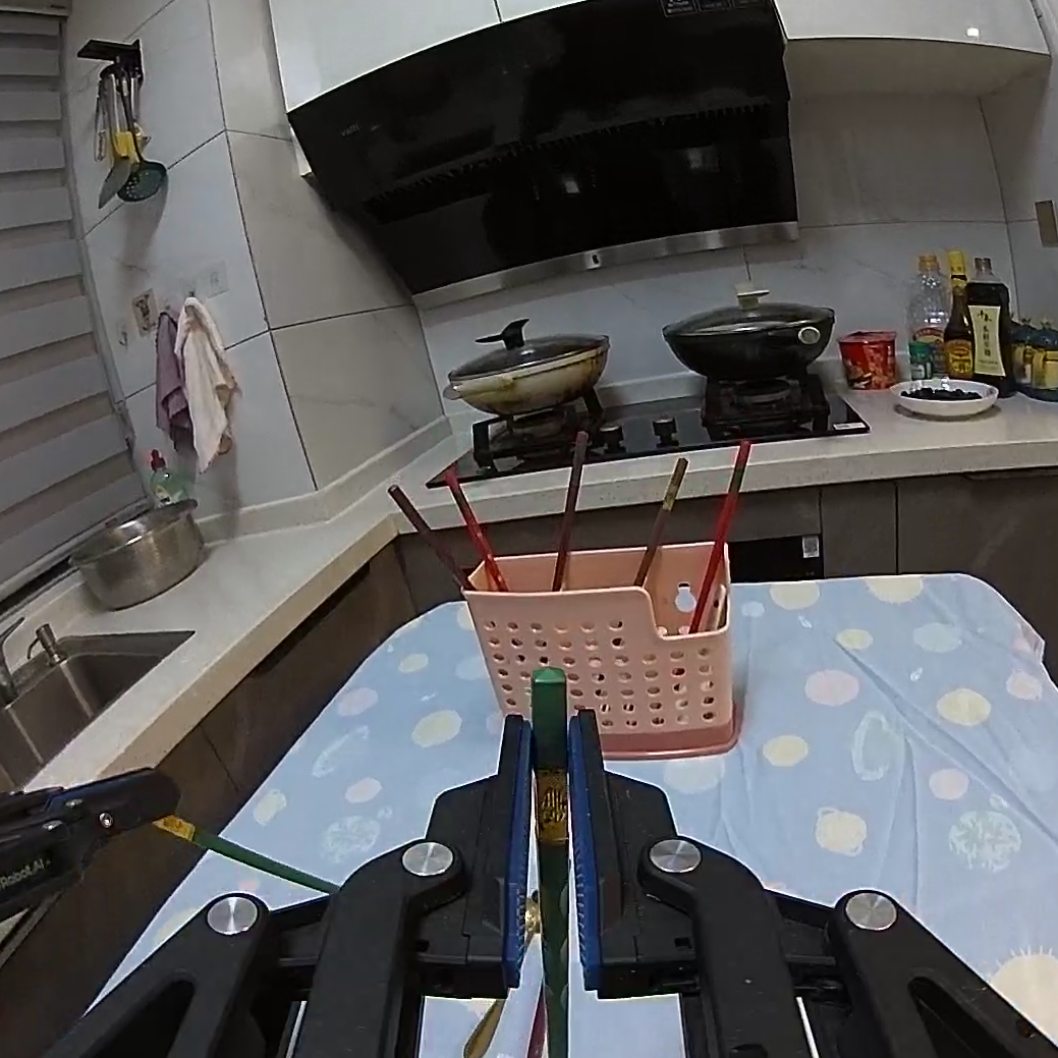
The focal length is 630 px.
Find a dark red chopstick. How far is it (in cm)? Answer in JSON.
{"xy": [562, 559], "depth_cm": 47.6}
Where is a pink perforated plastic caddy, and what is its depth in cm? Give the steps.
Pixel: (659, 687)
Edge pixels: (487, 663), (729, 647)
Size in the image = √((729 - 487)² + (663 - 647)²) = 243 px
True size ≈ 17.8 cm
Distance = focal length × true size / size in the image = 630 × 17.8 / 243 = 46.1 cm
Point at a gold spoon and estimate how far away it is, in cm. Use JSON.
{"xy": [484, 1033], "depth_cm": 27.9}
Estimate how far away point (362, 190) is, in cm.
102.6
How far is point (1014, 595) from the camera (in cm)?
83.3
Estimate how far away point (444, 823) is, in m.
0.091
